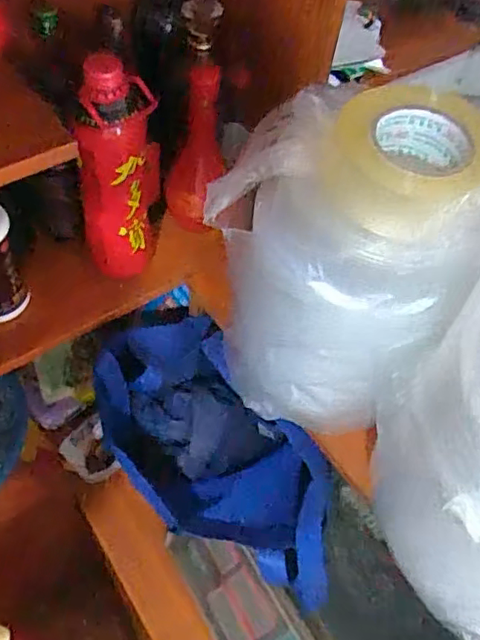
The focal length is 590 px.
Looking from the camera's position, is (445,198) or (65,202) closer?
(445,198)

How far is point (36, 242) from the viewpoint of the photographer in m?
0.69

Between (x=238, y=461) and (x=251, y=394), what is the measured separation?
0.13 meters

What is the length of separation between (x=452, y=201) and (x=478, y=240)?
0.04 m

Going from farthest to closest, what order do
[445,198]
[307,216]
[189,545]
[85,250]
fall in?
[189,545] > [85,250] > [307,216] > [445,198]

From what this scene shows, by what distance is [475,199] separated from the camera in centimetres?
44.7

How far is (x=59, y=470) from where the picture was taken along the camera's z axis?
90.3 centimetres

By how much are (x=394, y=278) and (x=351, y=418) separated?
0.566ft

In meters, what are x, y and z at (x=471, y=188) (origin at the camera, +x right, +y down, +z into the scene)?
(0.167, -0.097, 0.446)

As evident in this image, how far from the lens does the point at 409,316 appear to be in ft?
1.66

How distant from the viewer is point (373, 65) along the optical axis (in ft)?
2.45

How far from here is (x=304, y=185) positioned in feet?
1.65

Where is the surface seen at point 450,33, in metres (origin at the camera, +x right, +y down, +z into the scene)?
(0.327, -0.449, 0.937)

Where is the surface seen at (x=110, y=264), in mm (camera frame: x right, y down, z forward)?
(-158, -68, 708)

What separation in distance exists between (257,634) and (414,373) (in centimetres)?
43.4

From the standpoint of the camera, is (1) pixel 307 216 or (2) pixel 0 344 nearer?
(1) pixel 307 216

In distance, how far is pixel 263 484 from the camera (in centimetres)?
73.8

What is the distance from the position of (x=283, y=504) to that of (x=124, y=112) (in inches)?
18.68

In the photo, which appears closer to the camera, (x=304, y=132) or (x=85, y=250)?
(x=304, y=132)

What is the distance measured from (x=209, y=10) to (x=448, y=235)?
362mm

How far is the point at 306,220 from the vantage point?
511mm

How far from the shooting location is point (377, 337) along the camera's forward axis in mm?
518

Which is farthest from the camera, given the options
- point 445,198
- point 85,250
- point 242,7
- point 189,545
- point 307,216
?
point 189,545
